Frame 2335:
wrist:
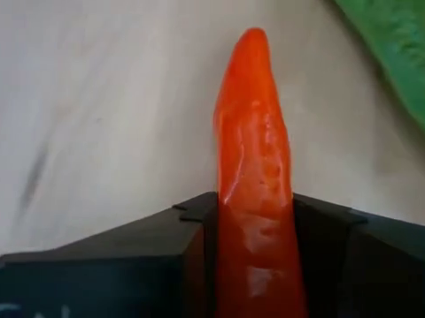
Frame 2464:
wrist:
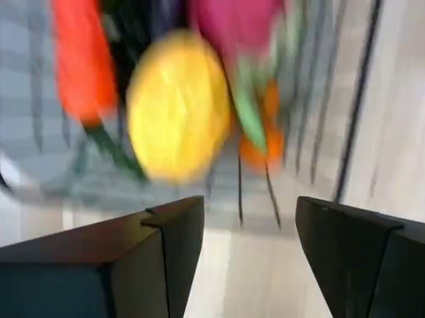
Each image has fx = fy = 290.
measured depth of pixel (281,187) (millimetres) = 300
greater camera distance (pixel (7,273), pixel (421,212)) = pixel (421,212)
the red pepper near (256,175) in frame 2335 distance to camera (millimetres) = 91
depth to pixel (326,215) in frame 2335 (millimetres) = 71
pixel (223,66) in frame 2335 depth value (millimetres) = 129
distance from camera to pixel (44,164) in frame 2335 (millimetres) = 114
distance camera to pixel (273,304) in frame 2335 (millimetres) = 80
